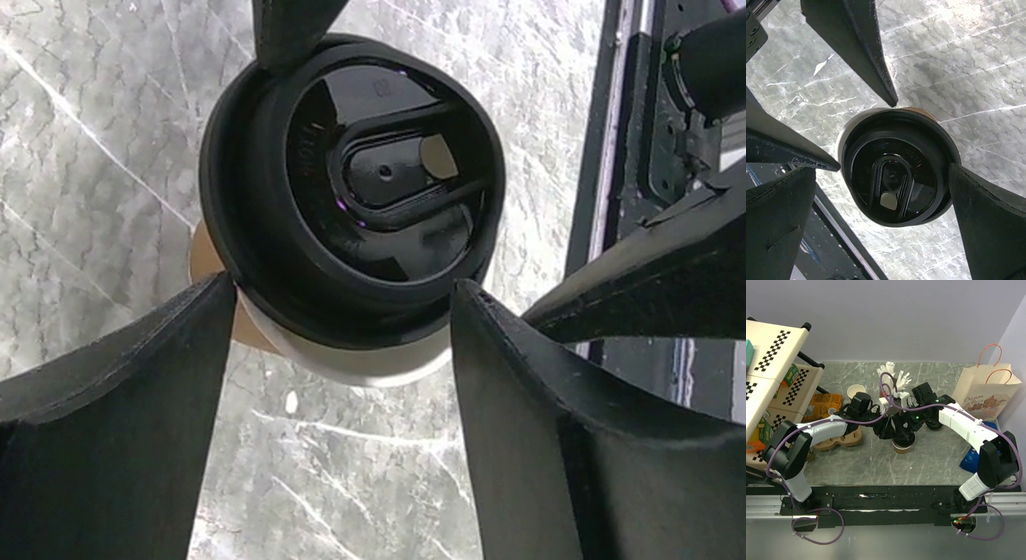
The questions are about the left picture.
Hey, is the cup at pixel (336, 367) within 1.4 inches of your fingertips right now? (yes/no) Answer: yes
